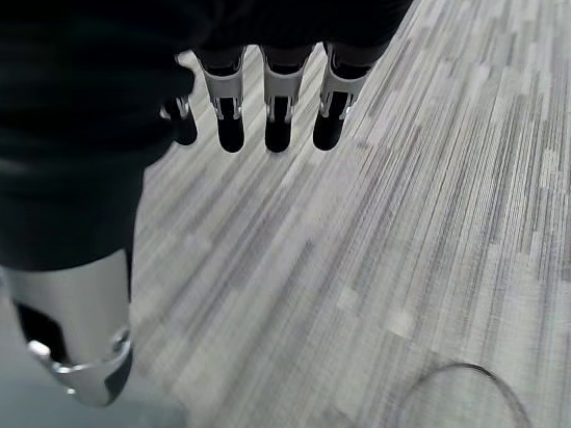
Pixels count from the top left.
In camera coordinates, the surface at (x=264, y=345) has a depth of 593 mm.
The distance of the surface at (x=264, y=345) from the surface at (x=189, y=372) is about 145 mm.
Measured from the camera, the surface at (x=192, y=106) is 1041 mm away.
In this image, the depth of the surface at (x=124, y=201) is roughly 67 mm.
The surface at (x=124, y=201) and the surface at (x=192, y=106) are 1064 mm apart.
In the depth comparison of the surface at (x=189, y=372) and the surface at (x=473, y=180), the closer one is the surface at (x=189, y=372).
